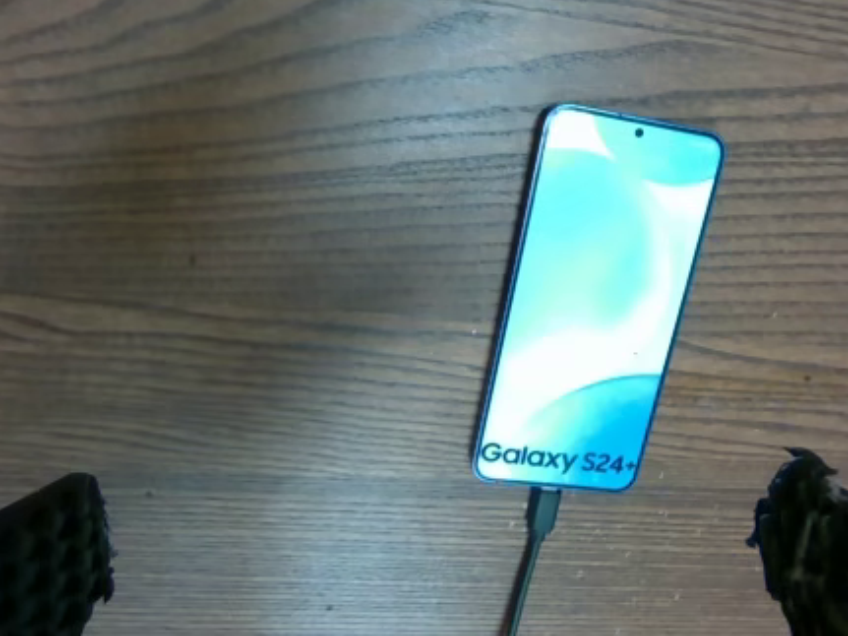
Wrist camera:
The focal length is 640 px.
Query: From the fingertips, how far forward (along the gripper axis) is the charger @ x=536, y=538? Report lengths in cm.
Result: Around 14 centimetres forward.
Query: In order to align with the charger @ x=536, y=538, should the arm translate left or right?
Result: right
